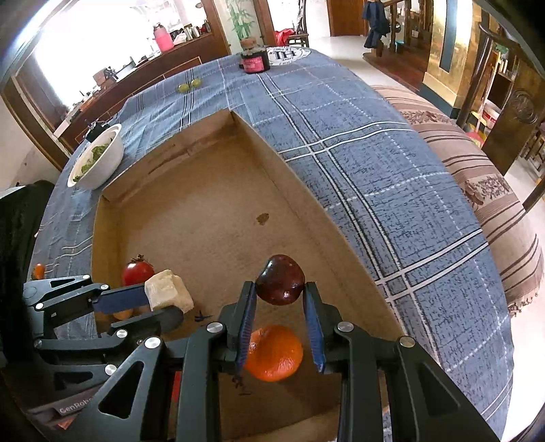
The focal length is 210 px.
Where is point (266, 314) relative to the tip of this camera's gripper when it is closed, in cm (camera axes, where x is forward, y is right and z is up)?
(1.1, -0.9, -2.0)

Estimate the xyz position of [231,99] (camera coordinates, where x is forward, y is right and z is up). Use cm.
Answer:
(30.0, -7.8, 23.1)

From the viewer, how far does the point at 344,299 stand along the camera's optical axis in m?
0.135

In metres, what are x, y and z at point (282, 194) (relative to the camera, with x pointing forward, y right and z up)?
(0.184, 0.005, 0.035)

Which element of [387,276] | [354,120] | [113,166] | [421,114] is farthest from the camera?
[421,114]

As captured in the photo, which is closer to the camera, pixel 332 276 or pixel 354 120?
pixel 332 276

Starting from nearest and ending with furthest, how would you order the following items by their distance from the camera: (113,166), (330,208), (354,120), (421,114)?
(330,208) < (354,120) < (113,166) < (421,114)

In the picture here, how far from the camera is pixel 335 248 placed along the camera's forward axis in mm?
131

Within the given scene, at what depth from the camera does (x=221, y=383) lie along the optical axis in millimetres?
120

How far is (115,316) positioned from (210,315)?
10.2cm

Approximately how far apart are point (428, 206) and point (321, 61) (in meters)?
0.384

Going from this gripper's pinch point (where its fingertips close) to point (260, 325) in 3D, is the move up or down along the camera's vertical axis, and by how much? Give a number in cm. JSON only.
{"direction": "down", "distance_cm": 2.8}

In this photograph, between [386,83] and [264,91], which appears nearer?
[264,91]

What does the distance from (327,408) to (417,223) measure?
15.5cm

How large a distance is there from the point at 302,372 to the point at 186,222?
165 mm

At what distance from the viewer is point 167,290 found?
127mm

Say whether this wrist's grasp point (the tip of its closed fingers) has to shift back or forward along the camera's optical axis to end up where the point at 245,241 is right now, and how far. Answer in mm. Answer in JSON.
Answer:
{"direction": "forward", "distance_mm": 41}

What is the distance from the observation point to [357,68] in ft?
5.923

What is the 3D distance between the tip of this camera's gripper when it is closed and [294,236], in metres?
0.051

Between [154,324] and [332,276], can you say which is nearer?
[154,324]

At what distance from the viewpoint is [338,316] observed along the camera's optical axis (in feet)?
0.295

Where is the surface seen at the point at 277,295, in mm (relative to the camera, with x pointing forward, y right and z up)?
(114, 0, -35)

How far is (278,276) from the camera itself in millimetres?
115

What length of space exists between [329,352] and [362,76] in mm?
2573

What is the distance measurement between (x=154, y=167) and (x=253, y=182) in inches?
5.41

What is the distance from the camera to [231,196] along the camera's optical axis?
0.641 feet

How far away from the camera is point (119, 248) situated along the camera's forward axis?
19.5 centimetres
